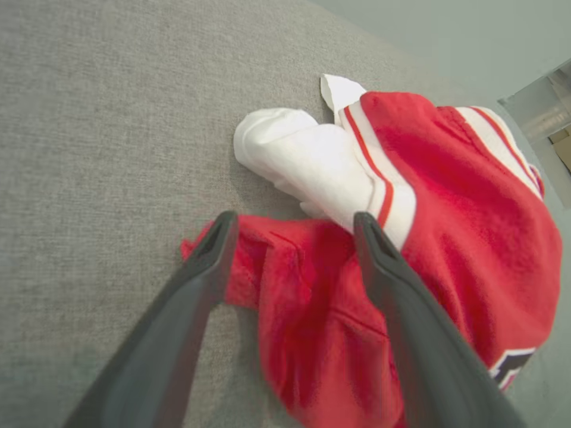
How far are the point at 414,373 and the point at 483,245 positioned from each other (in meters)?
0.09

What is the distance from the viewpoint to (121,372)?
0.185 ft

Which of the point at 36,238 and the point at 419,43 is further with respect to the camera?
the point at 419,43

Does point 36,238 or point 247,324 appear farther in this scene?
point 247,324

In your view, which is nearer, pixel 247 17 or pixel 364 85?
pixel 247 17

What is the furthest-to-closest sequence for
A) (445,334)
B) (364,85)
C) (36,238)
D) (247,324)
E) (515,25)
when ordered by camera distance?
(515,25)
(364,85)
(247,324)
(36,238)
(445,334)

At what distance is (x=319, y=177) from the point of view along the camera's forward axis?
0.13 m

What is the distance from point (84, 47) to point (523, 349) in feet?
0.82

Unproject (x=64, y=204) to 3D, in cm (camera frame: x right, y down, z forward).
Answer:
(-9.2, -0.4, 11.8)

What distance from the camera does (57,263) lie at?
0.11 meters

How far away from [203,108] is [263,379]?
14.8cm

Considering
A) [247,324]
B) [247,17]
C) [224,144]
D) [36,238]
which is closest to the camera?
[36,238]

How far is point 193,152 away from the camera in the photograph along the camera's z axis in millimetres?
155

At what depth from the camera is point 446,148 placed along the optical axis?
0.475 ft

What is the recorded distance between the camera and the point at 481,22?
0.72 m

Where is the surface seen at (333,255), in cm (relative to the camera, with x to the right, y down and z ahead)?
(2.2, 1.9, 13.2)

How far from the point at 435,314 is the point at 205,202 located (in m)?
0.12

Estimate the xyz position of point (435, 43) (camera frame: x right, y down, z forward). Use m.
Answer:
(0.408, -0.466, 0.760)

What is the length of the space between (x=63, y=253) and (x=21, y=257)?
1.4 centimetres

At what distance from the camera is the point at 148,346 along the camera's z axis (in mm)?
61

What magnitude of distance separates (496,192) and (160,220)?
0.16 m

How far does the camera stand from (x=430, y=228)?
11.8 centimetres

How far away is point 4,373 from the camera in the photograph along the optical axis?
9.4 cm
